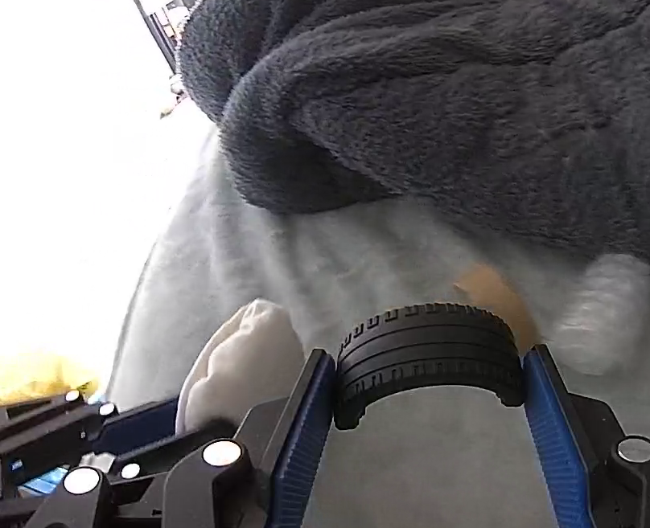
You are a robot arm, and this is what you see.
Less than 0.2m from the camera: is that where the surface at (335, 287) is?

No.

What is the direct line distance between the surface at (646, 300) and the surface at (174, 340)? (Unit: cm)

About 27.7cm.

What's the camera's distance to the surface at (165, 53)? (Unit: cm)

About 221.4cm.

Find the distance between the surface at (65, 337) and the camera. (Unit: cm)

About 107.9cm.

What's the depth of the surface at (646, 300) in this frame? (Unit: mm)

About 188mm.

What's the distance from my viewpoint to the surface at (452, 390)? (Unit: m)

About 0.218m.

